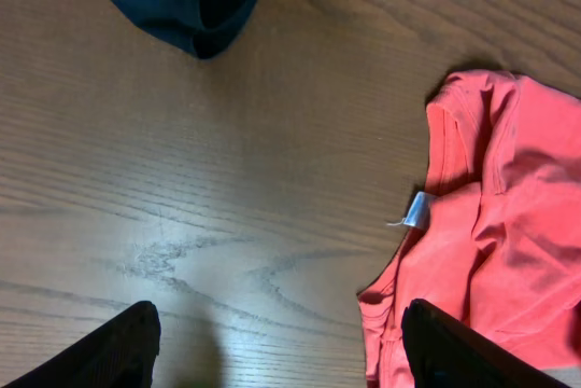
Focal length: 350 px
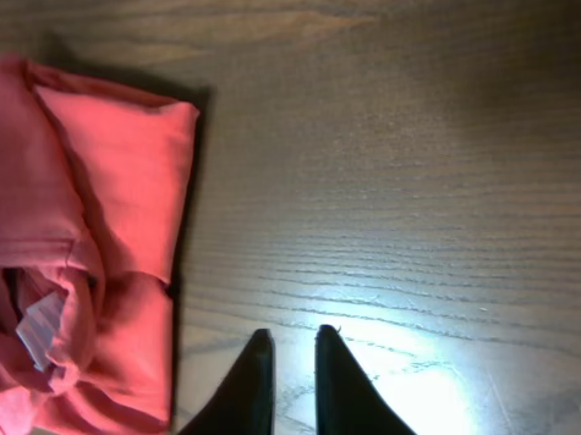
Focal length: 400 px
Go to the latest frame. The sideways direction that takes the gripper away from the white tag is right.
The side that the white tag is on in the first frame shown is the right.
